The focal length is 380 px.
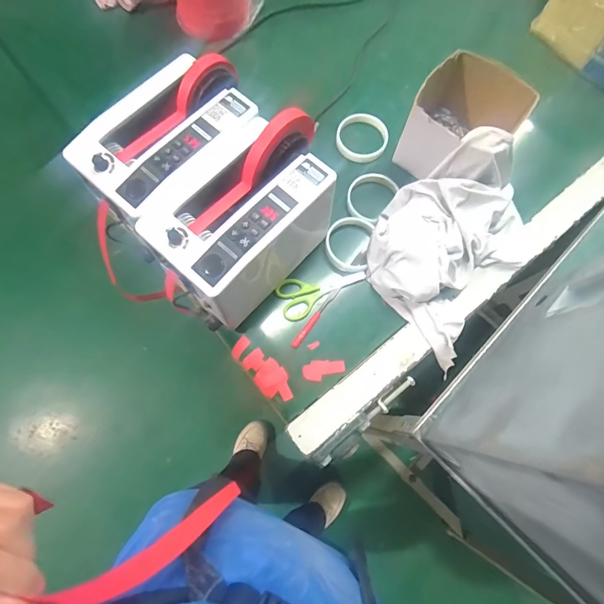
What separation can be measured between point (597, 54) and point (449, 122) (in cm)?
29.7

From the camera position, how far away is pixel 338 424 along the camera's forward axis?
1.634ft

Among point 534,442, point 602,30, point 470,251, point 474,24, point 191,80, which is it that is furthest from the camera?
point 474,24

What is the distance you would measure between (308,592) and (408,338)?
1.048 ft

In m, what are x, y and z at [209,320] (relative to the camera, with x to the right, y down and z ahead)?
(-0.122, 0.024, 0.501)

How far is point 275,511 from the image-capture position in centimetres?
108.5

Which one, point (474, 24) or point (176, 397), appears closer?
point (474, 24)

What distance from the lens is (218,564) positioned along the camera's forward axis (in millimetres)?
347

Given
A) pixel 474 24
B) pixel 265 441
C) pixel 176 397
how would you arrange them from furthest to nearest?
1. pixel 176 397
2. pixel 265 441
3. pixel 474 24

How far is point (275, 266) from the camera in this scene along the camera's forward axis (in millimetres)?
567

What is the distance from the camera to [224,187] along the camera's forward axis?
45.9 centimetres

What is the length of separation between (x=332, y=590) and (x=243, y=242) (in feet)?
1.18

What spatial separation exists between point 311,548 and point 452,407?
0.808 feet

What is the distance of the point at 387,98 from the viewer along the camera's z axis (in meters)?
0.66

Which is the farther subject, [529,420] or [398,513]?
[398,513]

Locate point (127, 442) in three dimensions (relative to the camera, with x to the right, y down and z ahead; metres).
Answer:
(-0.595, 0.478, 1.302)

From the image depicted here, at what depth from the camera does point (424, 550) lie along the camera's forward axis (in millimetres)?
1131

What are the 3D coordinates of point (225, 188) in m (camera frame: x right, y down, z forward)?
(-0.092, -0.137, 0.460)

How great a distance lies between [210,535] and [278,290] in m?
0.31

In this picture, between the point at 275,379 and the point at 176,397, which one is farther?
the point at 176,397

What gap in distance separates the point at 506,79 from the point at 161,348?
4.109ft

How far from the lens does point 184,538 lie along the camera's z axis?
0.26 m

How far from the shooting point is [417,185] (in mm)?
559
